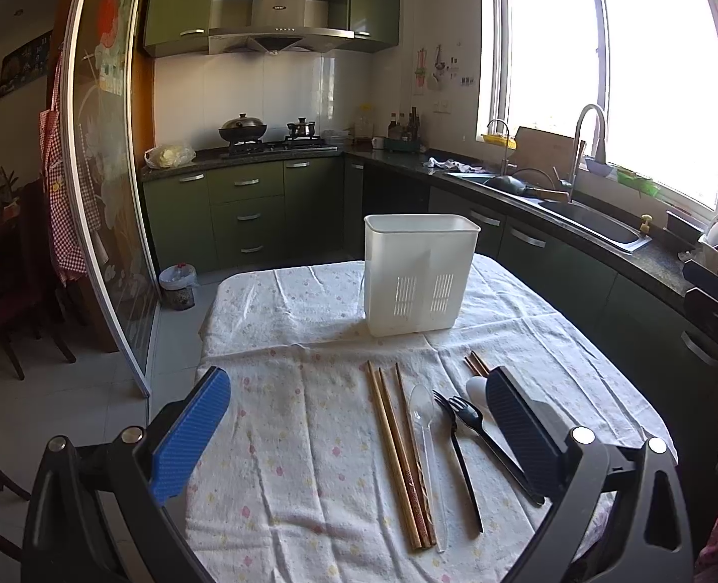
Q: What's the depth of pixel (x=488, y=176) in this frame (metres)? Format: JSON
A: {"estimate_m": 1.26}
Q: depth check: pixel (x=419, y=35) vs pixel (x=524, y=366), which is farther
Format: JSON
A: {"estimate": "pixel (x=419, y=35)"}
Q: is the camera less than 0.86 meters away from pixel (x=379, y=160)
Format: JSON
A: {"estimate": false}
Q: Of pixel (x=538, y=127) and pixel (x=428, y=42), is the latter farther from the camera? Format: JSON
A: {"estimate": true}
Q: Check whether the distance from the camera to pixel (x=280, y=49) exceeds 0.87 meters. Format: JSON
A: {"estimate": true}
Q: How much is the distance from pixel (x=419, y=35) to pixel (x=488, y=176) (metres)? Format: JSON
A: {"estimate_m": 1.34}
